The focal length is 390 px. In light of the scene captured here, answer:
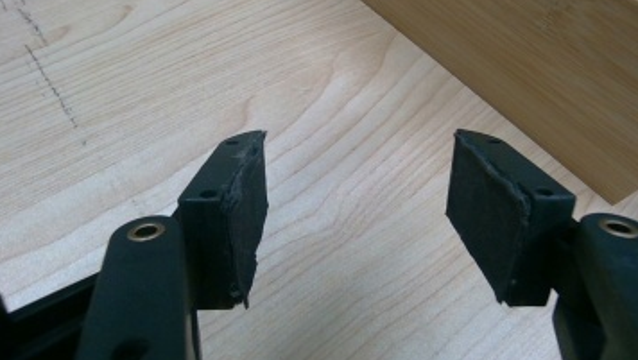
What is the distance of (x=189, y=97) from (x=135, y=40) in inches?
2.00

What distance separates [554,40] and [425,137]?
0.065 metres

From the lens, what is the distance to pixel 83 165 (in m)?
0.163

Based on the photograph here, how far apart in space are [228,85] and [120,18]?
7.7cm

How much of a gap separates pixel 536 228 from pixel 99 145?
0.167 m

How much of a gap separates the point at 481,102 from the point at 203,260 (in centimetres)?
16.6

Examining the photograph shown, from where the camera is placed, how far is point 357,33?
0.216 meters

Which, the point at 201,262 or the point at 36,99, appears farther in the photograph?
the point at 36,99

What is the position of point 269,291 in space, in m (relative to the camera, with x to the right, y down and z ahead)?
(-0.018, 0.040, 0.142)

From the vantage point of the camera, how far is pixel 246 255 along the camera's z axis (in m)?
0.088

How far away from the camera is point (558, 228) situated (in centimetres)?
7.5

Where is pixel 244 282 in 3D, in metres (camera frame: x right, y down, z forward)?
(-0.016, 0.022, 0.086)

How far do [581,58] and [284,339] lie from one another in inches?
6.05

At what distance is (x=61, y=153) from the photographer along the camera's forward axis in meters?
0.165

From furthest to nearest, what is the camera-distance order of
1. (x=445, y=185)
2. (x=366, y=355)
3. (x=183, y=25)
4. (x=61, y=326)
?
(x=183, y=25)
(x=445, y=185)
(x=366, y=355)
(x=61, y=326)

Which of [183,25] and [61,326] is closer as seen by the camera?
[61,326]

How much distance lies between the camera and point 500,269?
8.3 centimetres

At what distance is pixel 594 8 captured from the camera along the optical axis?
13.4 cm

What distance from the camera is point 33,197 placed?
15.4 cm

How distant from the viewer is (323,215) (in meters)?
0.158

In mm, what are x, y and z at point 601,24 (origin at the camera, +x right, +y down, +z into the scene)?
(102, -56, 135)

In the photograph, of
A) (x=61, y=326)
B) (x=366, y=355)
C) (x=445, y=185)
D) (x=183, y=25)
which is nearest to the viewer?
(x=61, y=326)
